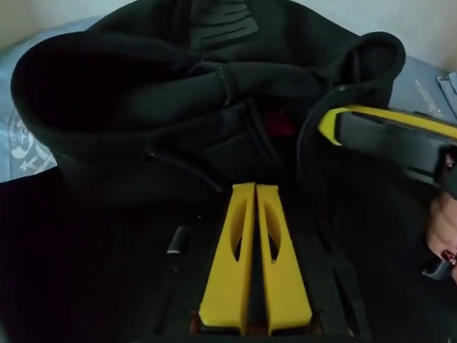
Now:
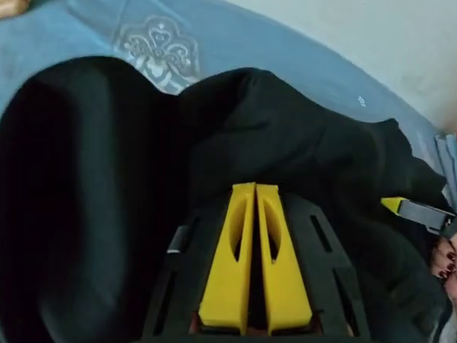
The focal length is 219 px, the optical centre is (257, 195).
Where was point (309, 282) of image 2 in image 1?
on the gripper
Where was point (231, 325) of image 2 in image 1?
on the gripper
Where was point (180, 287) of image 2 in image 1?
on the gripper
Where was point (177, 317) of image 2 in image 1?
on the gripper
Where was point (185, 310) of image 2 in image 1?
on the gripper
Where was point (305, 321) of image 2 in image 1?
on the gripper
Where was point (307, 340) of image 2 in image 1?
on the gripper
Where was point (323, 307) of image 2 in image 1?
on the gripper
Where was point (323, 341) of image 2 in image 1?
on the gripper
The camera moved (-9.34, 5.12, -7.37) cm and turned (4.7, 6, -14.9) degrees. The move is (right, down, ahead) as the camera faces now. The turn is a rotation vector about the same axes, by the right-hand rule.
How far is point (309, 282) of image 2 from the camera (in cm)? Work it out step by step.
Match in image 1: it moves with the camera, so can't triangulate
Estimated depth ≈ 7.2 cm
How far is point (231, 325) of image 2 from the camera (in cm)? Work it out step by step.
Match in image 1: it moves with the camera, so can't triangulate
Estimated depth ≈ 6.1 cm
